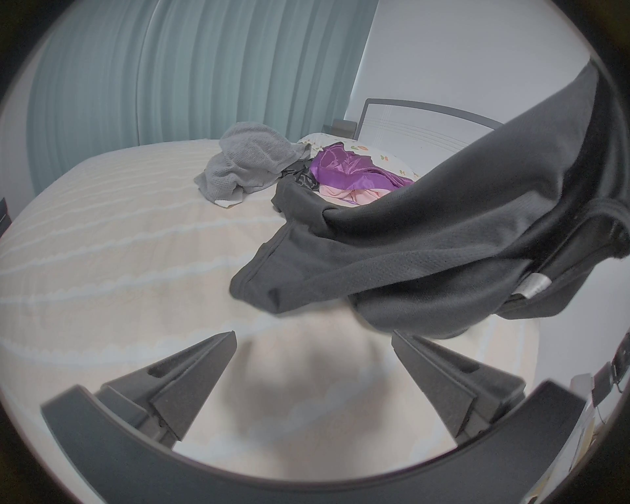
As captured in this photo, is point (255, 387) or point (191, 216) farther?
point (191, 216)

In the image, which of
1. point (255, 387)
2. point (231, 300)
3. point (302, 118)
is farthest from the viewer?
point (302, 118)

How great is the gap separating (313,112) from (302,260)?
160.2cm

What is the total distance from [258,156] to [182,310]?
29.3cm

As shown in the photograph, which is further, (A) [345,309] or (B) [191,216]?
(B) [191,216]

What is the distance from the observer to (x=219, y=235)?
0.196 meters

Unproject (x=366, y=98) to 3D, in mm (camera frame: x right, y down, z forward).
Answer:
(403, -1191, 1001)

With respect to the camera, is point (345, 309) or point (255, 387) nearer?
point (255, 387)

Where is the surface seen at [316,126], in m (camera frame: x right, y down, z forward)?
(0.022, -1.142, 1.322)

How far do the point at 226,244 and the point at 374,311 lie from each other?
0.174 metres

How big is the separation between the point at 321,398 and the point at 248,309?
0.090 meters

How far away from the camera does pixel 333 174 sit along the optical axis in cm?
35.2

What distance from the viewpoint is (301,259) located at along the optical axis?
0.600 feet

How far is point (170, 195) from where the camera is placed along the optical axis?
24.4 cm

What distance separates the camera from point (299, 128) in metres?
1.268

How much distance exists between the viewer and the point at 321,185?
1.230ft

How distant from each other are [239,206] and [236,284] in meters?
0.167

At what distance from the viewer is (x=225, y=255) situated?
0.175 m

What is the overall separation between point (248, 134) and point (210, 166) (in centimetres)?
12.0

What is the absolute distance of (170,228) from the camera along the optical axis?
183 millimetres

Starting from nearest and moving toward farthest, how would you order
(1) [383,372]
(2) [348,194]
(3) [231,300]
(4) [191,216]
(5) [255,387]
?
(5) [255,387] < (1) [383,372] < (3) [231,300] < (4) [191,216] < (2) [348,194]

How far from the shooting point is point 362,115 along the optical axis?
3.384 ft

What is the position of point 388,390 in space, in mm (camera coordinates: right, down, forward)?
(59, 109, 103)
